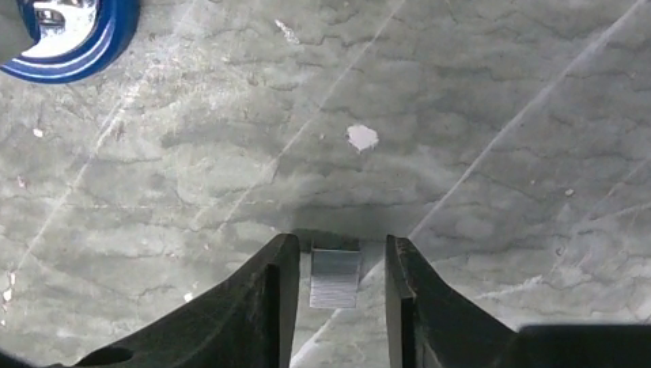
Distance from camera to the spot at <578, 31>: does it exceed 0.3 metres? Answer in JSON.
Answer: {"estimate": false}
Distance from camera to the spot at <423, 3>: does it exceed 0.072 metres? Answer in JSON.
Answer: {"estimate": true}
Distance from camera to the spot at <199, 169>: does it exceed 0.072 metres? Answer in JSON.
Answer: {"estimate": true}
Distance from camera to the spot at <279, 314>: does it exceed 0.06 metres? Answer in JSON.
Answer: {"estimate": true}
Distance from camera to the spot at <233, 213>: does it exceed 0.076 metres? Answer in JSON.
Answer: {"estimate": true}
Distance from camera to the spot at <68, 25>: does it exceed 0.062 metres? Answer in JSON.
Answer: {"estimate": true}
